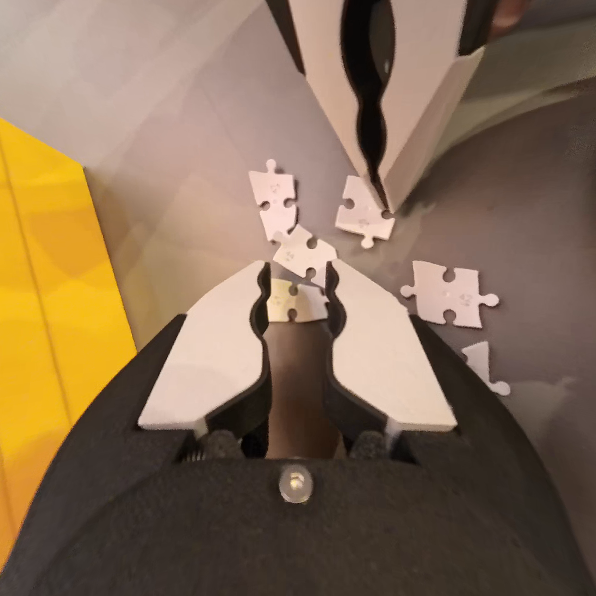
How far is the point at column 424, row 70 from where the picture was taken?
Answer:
8.1cm
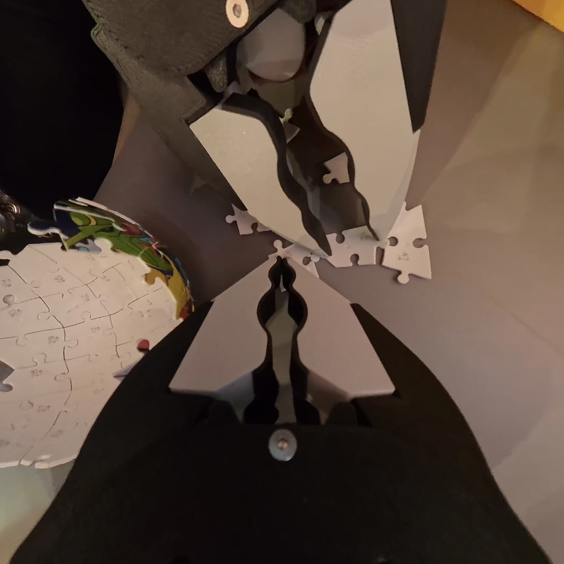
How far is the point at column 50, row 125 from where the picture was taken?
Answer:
17.7cm
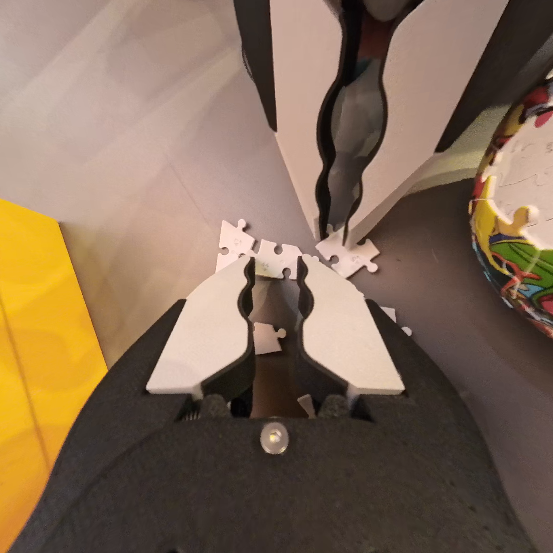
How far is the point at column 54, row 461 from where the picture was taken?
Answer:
11.3cm
